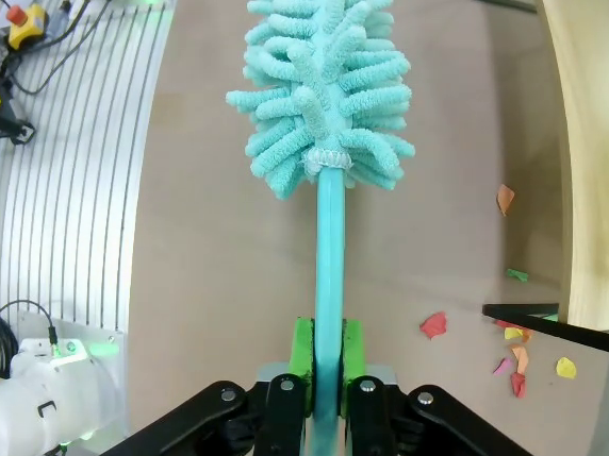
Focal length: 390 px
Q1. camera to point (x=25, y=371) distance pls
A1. approximately 0.428 metres

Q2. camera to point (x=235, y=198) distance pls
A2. approximately 0.410 metres

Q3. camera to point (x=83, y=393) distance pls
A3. approximately 0.470 metres

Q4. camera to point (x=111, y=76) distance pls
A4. approximately 0.595 metres

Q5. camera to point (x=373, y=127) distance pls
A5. approximately 0.137 metres

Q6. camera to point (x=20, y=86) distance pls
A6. approximately 0.612 metres

